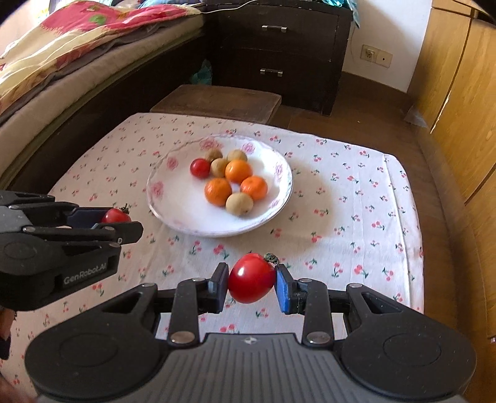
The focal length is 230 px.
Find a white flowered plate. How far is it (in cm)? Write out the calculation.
Location: (174, 217)
Edges: (146, 189), (293, 181)
Span in the image = sqrt((293 - 146)**2 + (189 - 181)**2) = 147 px
Real span ~ 18.2 cm
Depth = focal length * real span / span in the image = 230 * 18.2 / 147 = 28.5 cm
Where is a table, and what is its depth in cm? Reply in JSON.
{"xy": [356, 198], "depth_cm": 30.3}
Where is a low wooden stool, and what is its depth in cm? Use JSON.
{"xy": [217, 102], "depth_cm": 46.9}
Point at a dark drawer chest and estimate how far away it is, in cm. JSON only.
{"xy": [279, 50], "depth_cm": 72.4}
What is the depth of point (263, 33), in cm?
68.0
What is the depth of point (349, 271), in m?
0.239
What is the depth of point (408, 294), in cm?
21.2
